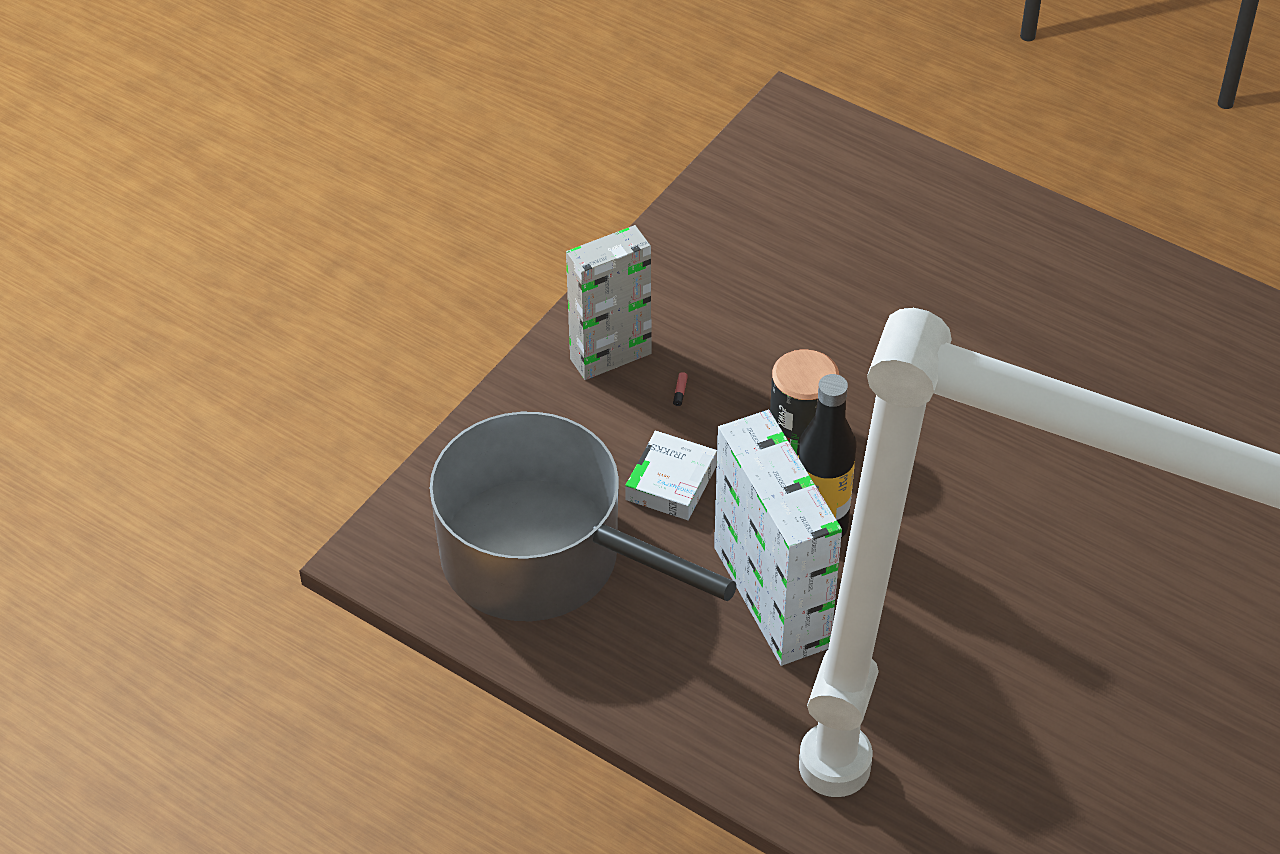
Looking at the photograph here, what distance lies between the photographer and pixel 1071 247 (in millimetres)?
2922

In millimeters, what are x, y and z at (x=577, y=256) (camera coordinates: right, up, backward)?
(-69, 189, -2664)

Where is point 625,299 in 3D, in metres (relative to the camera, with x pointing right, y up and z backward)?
(-0.016, 0.144, -2.719)

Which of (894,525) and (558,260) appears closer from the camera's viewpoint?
(894,525)

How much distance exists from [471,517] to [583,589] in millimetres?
173

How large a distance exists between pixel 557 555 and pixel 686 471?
24.0 centimetres

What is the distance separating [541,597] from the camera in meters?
2.533

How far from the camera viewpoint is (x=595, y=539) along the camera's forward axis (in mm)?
2501

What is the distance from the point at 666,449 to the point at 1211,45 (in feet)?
6.879

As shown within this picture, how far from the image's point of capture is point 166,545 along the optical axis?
3640 millimetres

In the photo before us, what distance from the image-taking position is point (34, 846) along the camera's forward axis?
3.303 metres

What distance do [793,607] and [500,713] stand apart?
3.529ft

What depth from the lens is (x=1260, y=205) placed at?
161.56 inches

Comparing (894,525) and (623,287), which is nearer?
(894,525)

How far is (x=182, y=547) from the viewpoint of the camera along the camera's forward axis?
143.22 inches

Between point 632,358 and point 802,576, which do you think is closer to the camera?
point 802,576

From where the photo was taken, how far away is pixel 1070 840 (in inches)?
94.02
